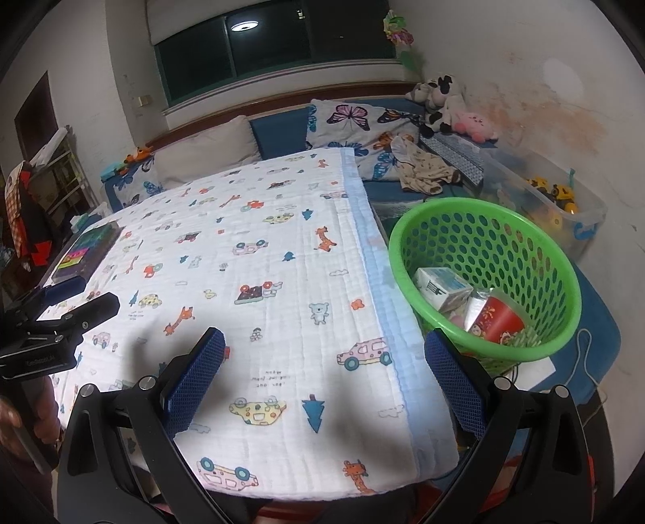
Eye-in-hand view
Prompt: Along the viewing direction, how far away is the white carton located at (x=441, y=284)? Answer in cm.
Response: Around 32.4cm.

Prompt: Now determine: the spot at pixel (x=127, y=199) or the basket located at (x=476, y=209), which is farther from the camera?
Response: The farther one is the spot at pixel (x=127, y=199).

Prompt: What's the camera depth reading for the spot at pixel (x=140, y=227)? Answer in cm.
Response: Estimated at 49.4cm.

Prompt: Depth comparison between the spot at pixel (x=379, y=153) and the red paper cup located at (x=500, y=320): which is farther?
Response: The farther one is the spot at pixel (x=379, y=153).

Prompt: Depth reading at the blanket located at (x=249, y=258)? Answer in cm.
Response: That's 32.5cm.

